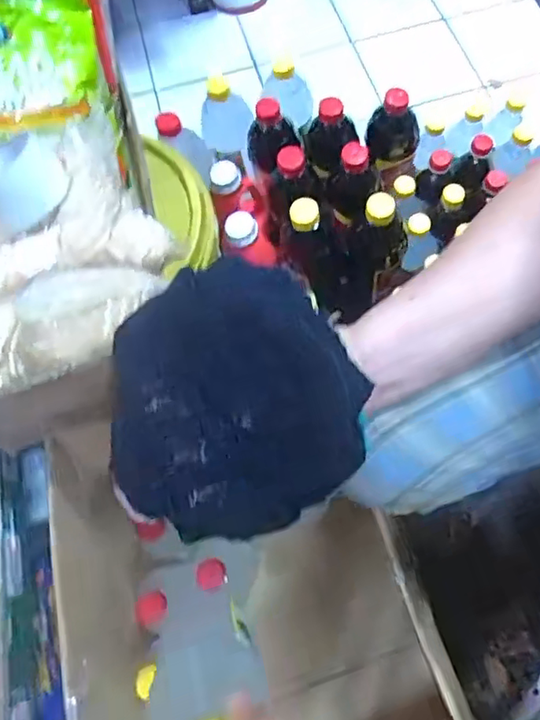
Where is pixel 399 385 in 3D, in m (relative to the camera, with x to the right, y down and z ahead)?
(0.085, 0.015, 0.375)

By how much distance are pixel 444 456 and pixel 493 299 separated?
0.367ft

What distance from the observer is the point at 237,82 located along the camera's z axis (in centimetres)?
109.6

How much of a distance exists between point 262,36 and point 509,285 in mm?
1036

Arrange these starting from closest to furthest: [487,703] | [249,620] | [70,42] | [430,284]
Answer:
[430,284], [70,42], [487,703], [249,620]

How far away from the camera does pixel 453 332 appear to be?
1.206 feet

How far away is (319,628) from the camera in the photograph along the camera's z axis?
0.768m

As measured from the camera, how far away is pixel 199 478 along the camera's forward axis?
1.286 feet

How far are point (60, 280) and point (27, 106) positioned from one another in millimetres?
190

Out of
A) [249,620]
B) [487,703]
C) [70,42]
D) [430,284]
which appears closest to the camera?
[430,284]

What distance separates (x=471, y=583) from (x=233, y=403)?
0.567 metres

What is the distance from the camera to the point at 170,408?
0.388 metres

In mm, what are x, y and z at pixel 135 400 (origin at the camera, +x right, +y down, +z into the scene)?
(-86, 23, 395)

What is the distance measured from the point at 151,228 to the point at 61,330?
0.136 m

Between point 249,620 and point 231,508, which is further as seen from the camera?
point 249,620

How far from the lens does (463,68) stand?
113.2cm

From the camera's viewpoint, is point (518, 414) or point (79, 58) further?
point (79, 58)

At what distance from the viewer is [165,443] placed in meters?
0.389

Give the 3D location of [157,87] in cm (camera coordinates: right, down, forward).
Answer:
(-22.5, -54.6, 110.9)

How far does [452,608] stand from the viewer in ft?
2.565

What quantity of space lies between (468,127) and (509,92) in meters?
0.262

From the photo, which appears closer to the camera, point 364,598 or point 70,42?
point 70,42

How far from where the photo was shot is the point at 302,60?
41.05 inches
